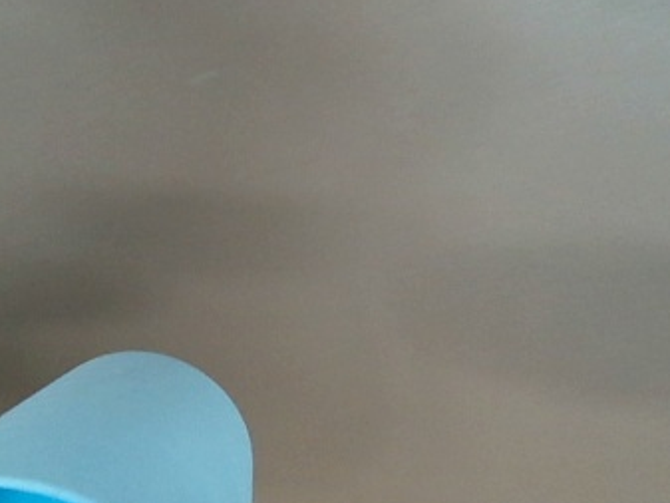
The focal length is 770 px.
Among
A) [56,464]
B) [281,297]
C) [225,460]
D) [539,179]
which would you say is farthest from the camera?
[281,297]

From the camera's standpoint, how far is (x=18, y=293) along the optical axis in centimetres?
36.1

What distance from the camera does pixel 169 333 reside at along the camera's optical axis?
0.36 metres

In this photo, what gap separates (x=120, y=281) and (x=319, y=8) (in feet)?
0.50

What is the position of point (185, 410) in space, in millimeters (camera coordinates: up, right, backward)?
(-33, -31, -159)

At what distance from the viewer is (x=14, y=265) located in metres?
0.36

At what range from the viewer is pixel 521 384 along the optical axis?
1.170 feet

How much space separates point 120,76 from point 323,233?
10.9cm

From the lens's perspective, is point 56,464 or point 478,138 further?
point 478,138

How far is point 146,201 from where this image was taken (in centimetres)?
34.0

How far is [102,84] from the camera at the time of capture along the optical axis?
32.4cm

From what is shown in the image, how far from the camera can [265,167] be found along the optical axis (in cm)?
33.1

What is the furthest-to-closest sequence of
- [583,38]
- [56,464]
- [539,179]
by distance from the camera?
1. [539,179]
2. [583,38]
3. [56,464]

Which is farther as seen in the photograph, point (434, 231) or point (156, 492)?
point (434, 231)

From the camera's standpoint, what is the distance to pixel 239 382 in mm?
369

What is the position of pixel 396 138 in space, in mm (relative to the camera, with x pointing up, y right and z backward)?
(46, 25, -322)

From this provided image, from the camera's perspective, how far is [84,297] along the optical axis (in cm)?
35.9

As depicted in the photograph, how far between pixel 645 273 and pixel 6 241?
28.6 cm

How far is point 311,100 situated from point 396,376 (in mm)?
133

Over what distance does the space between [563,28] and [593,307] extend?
0.12m

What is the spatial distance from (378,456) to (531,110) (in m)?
0.18

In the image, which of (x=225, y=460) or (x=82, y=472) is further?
(x=225, y=460)

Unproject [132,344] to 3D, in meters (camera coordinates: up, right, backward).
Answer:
(-0.045, -0.098, -0.366)
